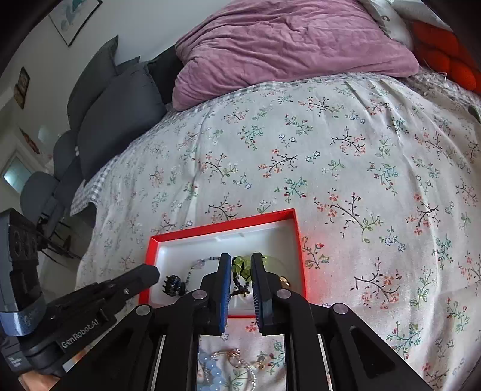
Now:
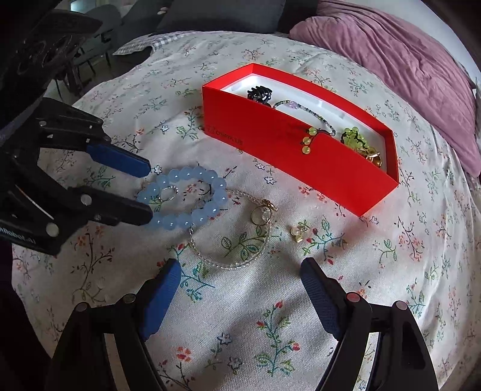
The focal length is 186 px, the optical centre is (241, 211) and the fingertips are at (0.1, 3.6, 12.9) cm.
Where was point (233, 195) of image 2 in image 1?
[213, 357]
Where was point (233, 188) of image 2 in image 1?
[210, 354]
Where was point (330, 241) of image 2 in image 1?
[285, 356]
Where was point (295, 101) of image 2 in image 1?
[200, 257]
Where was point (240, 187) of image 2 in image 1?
[211, 350]
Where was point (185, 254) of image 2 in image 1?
out of view
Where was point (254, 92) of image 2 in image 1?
[167, 285]
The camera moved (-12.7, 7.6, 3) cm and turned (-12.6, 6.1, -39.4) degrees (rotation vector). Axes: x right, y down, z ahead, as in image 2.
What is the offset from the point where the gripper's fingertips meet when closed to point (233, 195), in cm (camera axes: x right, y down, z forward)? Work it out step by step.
Match in image 1: (213, 357)
Lens distortion: too large to triangulate
Estimated depth ≈ 14.4 cm
Right of the camera = (x - centre x) * depth / focal length = (233 - 241) * 14.4 / 186 = -0.6 cm
Down from the camera = (y - centre y) * depth / focal length = (195 - 211) * 14.4 / 186 = -1.2 cm
From the fingertips = (right, down, depth) - fingertips = (-0.6, -1.2, 14.4) - (0.1, 3.6, 12.9) = (-0.7, -4.8, 1.5) cm
Between the fingers? no
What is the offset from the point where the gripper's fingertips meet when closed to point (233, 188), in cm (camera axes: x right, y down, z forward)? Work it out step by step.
Match in image 1: (210, 354)
Lens distortion: too large to triangulate
Estimated depth ≈ 14.7 cm
Right of the camera = (x - centre x) * depth / focal length = (233 - 241) * 14.7 / 186 = -0.6 cm
Down from the camera = (y - centre y) * depth / focal length = (188 - 211) * 14.7 / 186 = -1.8 cm
From the fingertips = (right, down, depth) - fingertips = (-0.6, -1.8, 14.7) - (0.1, 3.6, 12.9) = (-0.7, -5.4, 1.8) cm
Between the fingers? no
